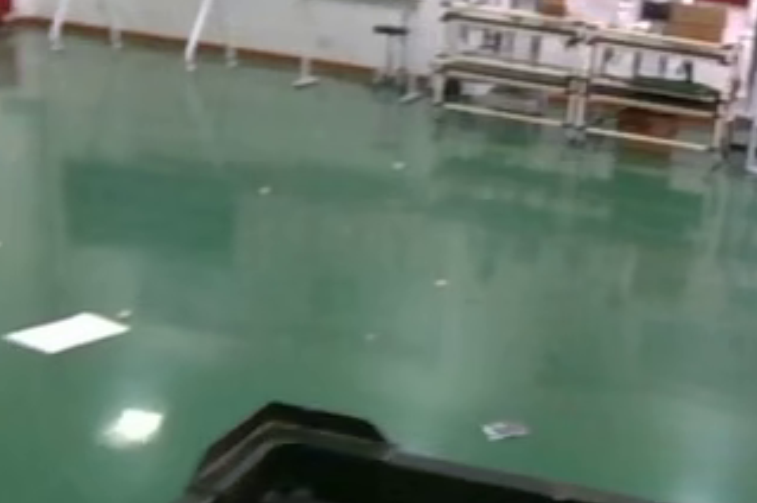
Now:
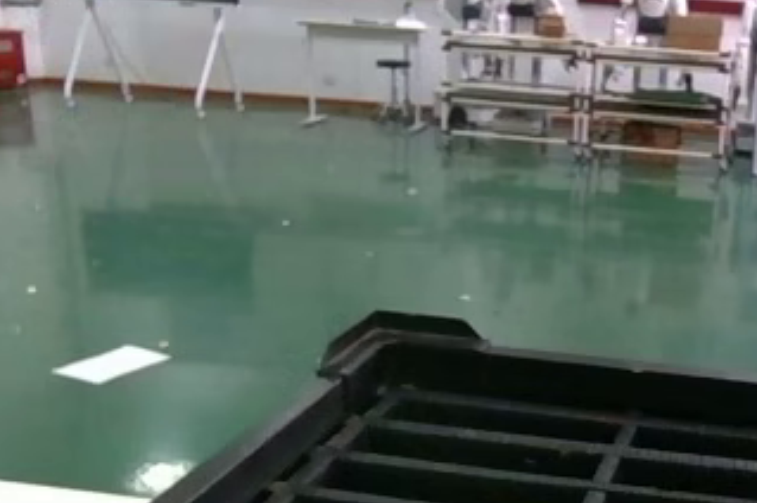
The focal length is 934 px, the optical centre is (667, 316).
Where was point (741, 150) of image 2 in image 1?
[736, 144]
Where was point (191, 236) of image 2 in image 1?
[166, 198]
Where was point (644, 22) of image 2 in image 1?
[648, 7]
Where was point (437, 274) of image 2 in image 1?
[416, 256]
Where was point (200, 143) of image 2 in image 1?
[189, 97]
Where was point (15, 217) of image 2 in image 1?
out of view
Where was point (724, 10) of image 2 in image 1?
[730, 0]
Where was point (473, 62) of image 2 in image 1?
[472, 35]
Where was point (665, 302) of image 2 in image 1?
[646, 302]
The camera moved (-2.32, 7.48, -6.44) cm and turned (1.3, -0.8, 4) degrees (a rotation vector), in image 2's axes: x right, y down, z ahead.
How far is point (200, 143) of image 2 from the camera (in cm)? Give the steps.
Match in image 1: (189, 97)
Lens distortion: small
Without the rotation = (189, 97) rotated by (-1.3, 0.8, -4) degrees = (194, 154)
Shift in y = 154 − 143 = 11 px
Pixels from centre = 154 − 316 = -162 px
Depth = (focal length × move down − pixels from centre × move ahead) ÷ shift = (934 × 7.48 − (-162) × (-6.44)) ÷ 11 = (6986.32 − 1043.28) ÷ 11 = 5943.04 ÷ 11 = 540.3 cm
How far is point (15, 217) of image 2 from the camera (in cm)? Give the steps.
Match in image 1: out of view, so can't triangulate
Depth ≈ 376.3 cm
